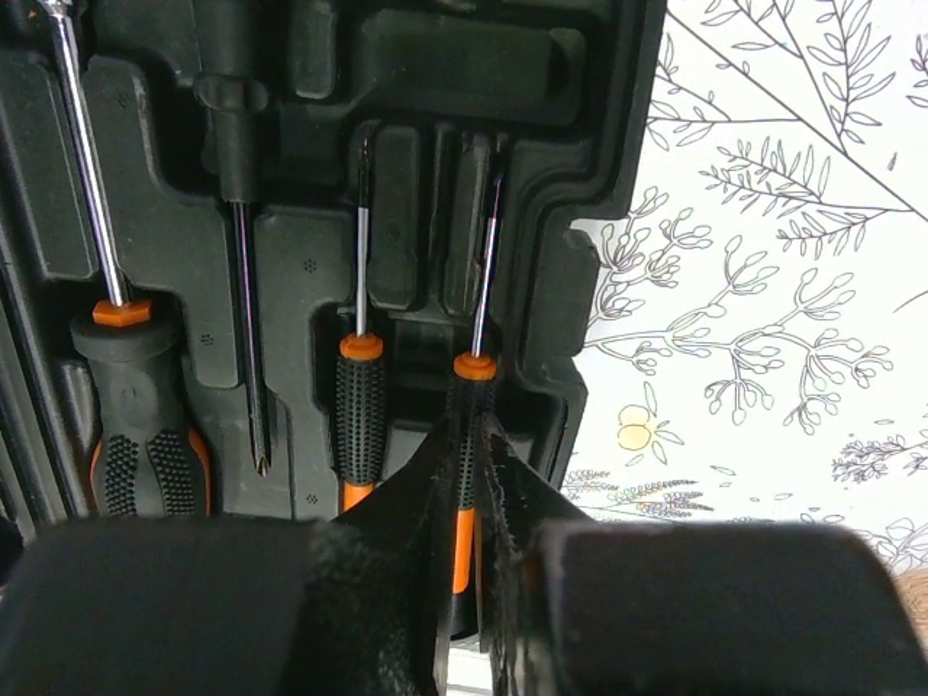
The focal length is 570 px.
1. Tell me if the thin screwdriver located at column 363, row 369 is further right than the fingers.
nope
2. So if I just push forward from here, do I pass within 40 millimeters of the black case located at column 440, row 79?
nope
3. For this image, determine the depth of the thin screwdriver located at column 363, row 369.
144 millimeters
4. Along the approach direction, how far is the black case located at column 440, row 79 past the fingertips?
42 millimeters
